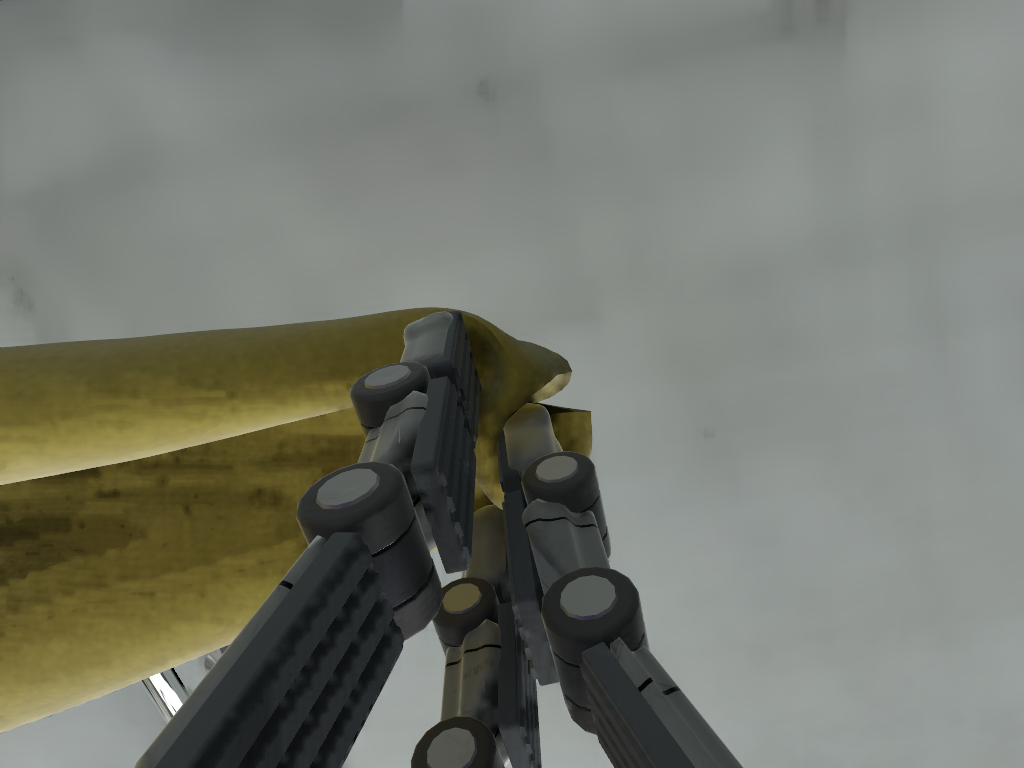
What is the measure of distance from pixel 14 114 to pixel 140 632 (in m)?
0.283

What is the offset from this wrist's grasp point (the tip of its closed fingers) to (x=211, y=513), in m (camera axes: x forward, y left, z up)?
(0.033, 0.081, -0.013)

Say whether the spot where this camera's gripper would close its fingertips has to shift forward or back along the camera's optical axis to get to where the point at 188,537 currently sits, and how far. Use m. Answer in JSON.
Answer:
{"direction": "forward", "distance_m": 0.031}

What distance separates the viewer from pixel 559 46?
0.310m

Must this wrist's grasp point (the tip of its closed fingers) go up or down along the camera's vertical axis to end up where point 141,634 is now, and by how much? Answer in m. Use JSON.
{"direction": "down", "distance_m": 0.044}

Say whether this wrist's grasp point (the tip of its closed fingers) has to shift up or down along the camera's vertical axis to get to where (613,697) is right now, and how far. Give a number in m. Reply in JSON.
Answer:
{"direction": "down", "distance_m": 0.017}

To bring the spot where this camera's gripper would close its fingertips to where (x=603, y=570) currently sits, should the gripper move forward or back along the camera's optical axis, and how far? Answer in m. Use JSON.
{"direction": "back", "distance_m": 0.048}

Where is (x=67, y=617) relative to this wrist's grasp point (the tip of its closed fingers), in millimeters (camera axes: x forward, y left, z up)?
(27, 116, -40)

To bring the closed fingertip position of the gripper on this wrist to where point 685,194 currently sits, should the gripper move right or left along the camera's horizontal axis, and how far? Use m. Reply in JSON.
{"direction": "right", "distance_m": 0.090}

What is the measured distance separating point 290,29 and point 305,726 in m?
0.320

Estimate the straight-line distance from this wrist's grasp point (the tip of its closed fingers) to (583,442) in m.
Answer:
0.034

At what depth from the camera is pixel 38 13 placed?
12.06 inches

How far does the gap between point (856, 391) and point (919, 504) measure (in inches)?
3.80

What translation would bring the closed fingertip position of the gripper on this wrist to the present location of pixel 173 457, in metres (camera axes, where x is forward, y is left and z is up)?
(0.042, 0.096, 0.001)

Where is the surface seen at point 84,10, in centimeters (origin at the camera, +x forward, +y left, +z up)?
(30.6, 19.5, 17.0)

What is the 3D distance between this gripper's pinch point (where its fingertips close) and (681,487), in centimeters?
28.7

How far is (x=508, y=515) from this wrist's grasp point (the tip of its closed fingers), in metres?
0.028

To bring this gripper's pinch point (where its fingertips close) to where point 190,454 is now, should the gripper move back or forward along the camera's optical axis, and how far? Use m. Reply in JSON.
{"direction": "forward", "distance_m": 0.041}

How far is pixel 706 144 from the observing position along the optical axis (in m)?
0.328

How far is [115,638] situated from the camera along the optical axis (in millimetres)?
179
